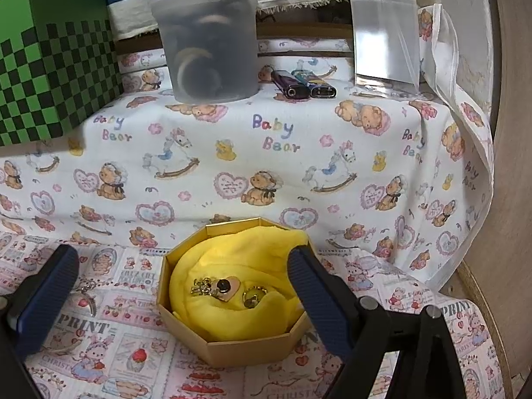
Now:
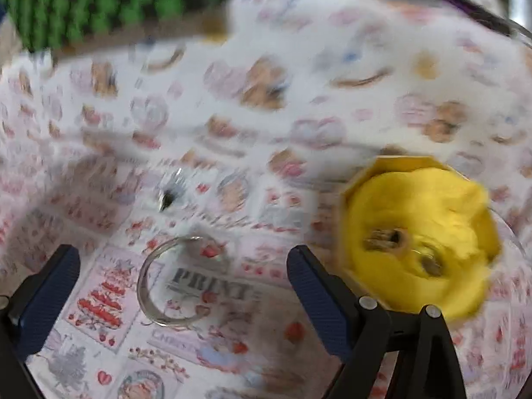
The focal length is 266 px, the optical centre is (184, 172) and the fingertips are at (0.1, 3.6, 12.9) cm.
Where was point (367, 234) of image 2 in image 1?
[194, 285]
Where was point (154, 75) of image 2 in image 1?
[43, 175]
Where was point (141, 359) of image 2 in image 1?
[35, 375]
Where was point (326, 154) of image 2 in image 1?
[167, 229]
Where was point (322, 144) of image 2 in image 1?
[161, 222]
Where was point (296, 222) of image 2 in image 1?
[146, 280]
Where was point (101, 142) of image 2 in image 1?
[14, 224]
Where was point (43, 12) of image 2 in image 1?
out of view
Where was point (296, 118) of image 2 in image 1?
[136, 204]
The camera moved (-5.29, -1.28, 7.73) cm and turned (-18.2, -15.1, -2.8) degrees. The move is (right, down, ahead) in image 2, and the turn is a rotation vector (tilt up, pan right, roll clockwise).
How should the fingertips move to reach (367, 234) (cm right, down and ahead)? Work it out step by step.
Same point in image 1: (194, 285)
Lens distortion: too large to triangulate
Depth ≈ 13.0 cm
Right of the camera ≈ 11.1 cm
Down from the camera ≈ 3.7 cm
Offset = (right, down, depth) - fingertips = (11.1, 3.7, 13.0) - (0.1, 3.6, 12.9) = (11.0, 0.1, 0.1) cm
Between the fingers? no
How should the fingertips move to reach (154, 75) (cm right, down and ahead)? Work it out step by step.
Same point in image 1: (43, 175)
Lens distortion: too large to triangulate
Depth ≈ 18.4 cm
Right of the camera ≈ -2.1 cm
Down from the camera ≈ -7.1 cm
Offset = (right, down, depth) - fingertips = (-2.1, -7.1, 18.4) - (0.1, 3.6, 12.9) = (-2.2, -10.7, 5.5) cm
Between the fingers? no
